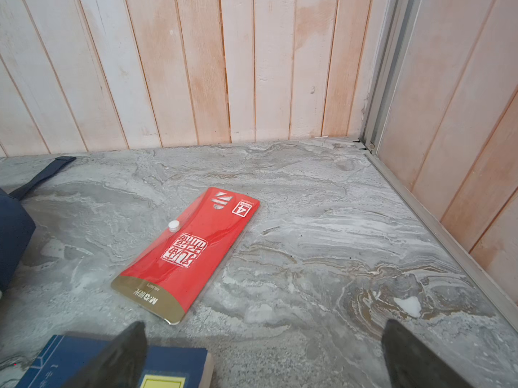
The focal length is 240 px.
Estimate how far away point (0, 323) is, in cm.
20.3
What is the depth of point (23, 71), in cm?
39.7
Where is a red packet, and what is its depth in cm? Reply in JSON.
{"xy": [165, 278], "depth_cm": 22.5}
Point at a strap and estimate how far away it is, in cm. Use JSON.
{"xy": [26, 190], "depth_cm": 34.0}
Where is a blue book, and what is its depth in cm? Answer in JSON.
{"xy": [177, 371], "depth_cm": 16.2}
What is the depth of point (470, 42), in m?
0.297
